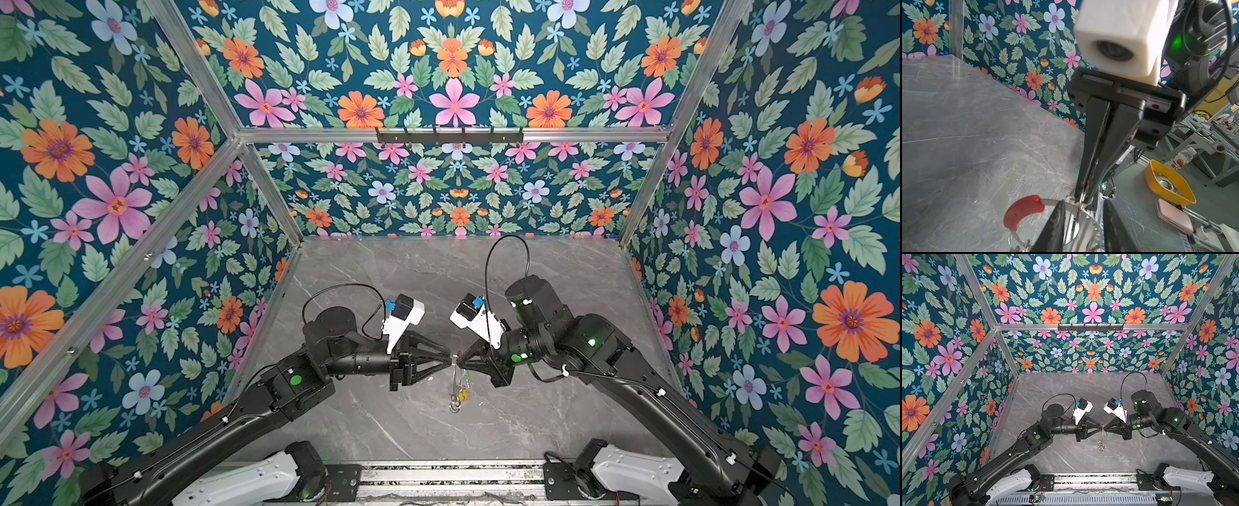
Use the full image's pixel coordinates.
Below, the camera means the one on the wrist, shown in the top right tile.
As the crow flies, the yellow bowl at (1169, 183) to the pink case at (1173, 216) is 7.9 in.
Comparing the pink case at (1173, 216) and the yellow bowl at (1169, 183), the more distant object is the yellow bowl.
The overall length of the pink case at (1173, 216) works out to 6.7 in.
